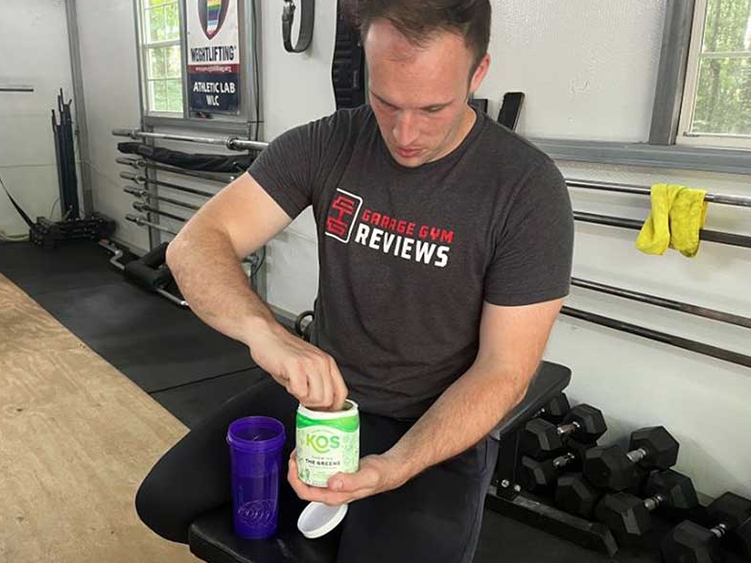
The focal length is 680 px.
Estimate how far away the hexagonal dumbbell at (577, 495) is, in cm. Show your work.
Endpoints: (555, 485), (598, 501)
True size ~ 12.8 cm
Size in pixels = sqrt((598 - 555)**2 + (501 - 485)**2) = 46 px
Depth = focal length * true size / size in pixels = 680 * 12.8 / 46 = 189.2 cm
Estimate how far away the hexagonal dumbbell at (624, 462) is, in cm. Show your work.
Endpoints: (585, 478), (677, 441)
True size ~ 28.0 cm
Size in pixels = sqrt((677 - 585)**2 + (478 - 441)**2) = 99 px
Depth = focal length * true size / size in pixels = 680 * 28.0 / 99 = 192.3 cm
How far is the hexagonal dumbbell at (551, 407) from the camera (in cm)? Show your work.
Endpoints: (563, 392), (537, 418)
True size ~ 11.7 cm
Size in pixels = sqrt((563 - 537)**2 + (418 - 392)**2) = 37 px
Depth = focal length * true size / size in pixels = 680 * 11.7 / 37 = 215.0 cm
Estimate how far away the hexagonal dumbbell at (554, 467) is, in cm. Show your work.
Endpoints: (518, 475), (581, 466)
True size ~ 19.1 cm
Size in pixels = sqrt((581 - 518)**2 + (475 - 466)**2) = 64 px
Depth = focal length * true size / size in pixels = 680 * 19.1 / 64 = 202.9 cm
